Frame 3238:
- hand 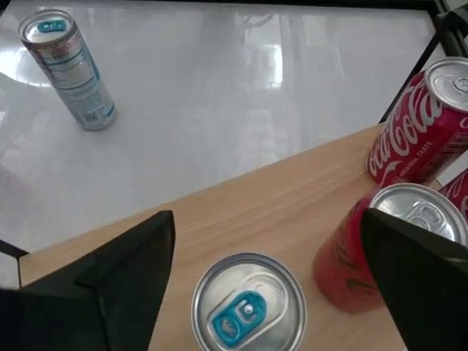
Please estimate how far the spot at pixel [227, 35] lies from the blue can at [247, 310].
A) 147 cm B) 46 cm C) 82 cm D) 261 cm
B) 46 cm
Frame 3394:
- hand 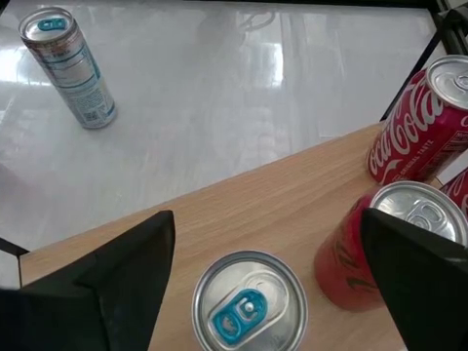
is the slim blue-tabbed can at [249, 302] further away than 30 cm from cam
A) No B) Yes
A) No
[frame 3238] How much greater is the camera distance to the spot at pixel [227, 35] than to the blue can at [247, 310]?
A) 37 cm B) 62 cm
A) 37 cm
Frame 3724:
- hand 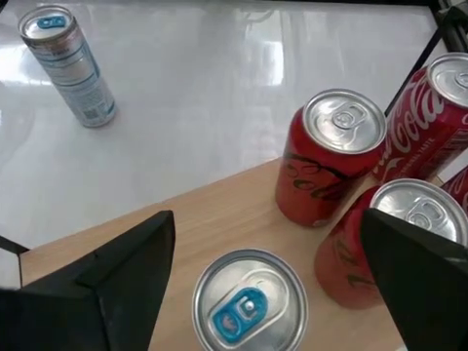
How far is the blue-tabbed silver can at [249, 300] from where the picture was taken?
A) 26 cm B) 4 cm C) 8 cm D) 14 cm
D) 14 cm
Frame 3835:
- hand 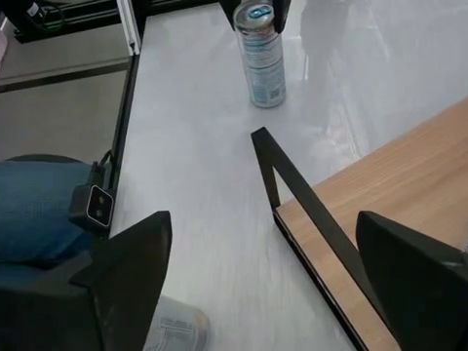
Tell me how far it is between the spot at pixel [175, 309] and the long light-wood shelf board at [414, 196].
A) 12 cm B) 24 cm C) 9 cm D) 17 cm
B) 24 cm
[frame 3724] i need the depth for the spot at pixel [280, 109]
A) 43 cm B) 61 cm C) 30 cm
A) 43 cm
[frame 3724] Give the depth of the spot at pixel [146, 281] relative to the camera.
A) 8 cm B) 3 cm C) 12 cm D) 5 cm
A) 8 cm
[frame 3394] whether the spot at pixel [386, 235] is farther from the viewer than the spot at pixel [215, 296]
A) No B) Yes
A) No
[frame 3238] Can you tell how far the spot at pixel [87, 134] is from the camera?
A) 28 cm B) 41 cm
B) 41 cm
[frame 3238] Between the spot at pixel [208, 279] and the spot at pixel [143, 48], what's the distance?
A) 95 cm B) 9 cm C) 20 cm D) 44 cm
D) 44 cm
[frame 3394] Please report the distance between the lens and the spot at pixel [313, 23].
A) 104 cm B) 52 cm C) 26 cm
B) 52 cm
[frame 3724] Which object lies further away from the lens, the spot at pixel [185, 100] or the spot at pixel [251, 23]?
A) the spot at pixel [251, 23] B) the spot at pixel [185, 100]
A) the spot at pixel [251, 23]
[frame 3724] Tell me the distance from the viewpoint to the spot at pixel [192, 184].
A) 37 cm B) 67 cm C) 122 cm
A) 37 cm
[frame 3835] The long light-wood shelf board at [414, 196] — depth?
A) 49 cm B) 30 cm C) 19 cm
B) 30 cm
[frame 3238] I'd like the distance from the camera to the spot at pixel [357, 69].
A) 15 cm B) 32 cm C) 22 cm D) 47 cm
D) 47 cm
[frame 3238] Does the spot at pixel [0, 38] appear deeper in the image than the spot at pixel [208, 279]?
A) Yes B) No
A) Yes
